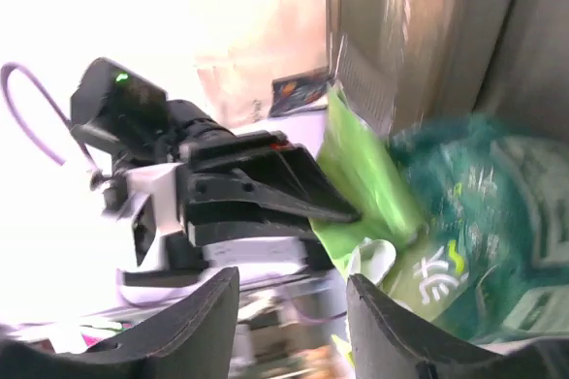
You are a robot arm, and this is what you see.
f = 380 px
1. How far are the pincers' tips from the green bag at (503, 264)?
Approx. 134 mm
